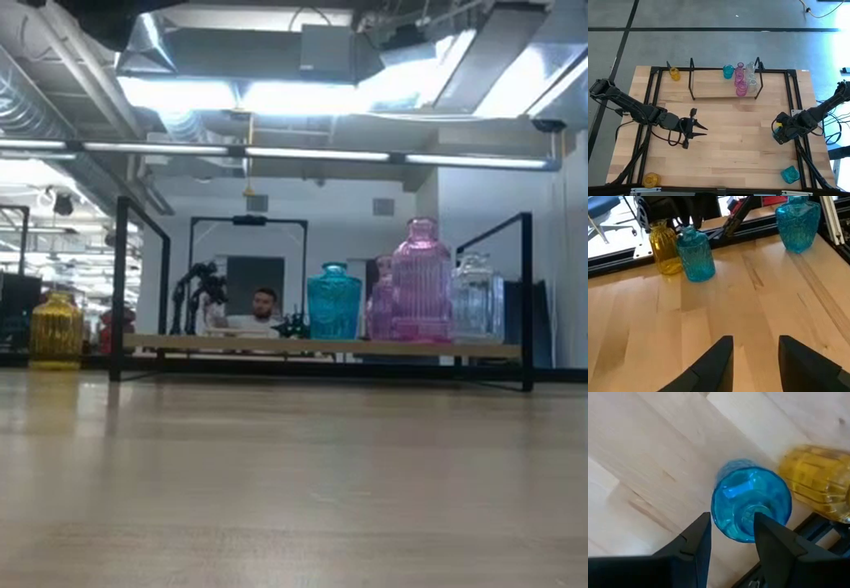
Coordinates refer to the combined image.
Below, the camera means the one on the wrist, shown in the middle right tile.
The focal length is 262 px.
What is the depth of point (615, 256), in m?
0.64
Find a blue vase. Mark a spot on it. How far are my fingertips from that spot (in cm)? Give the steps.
Where the fingertips would meet: at (754, 346), depth ≈ 11.0 cm
Blue vase: at (694, 254), depth ≈ 50.1 cm
Ahead = object depth - fingertip depth = 50.1 - 11.0 = 39.1 cm
Right of the fingertips ≈ -7.9 cm
Down from the fingertips ≈ -10.7 cm
Straight-line distance = sqrt(ahead^2 + right^2 + down^2) = sqrt(39.1^2 + (-7.9)^2 + (-10.7)^2) = 41.3 cm
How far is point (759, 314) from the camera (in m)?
0.43
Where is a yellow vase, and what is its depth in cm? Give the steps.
Location: (665, 248)
Opposite edges: (658, 221), (672, 274)
Span in the image = sqrt((672 - 658)^2 + (274 - 221)^2) = 55 px
Real span ≈ 11.2 cm
Depth = focal length * real span / span in the image = 262 * 11.2 / 55 = 53.4 cm
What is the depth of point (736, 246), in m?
0.61
